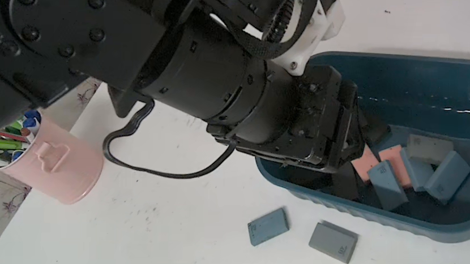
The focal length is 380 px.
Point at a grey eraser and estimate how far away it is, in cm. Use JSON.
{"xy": [331, 239], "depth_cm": 39.0}
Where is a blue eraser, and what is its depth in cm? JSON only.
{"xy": [452, 172], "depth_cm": 36.6}
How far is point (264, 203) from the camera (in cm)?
45.5
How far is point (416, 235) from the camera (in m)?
0.368
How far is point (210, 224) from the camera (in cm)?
47.1
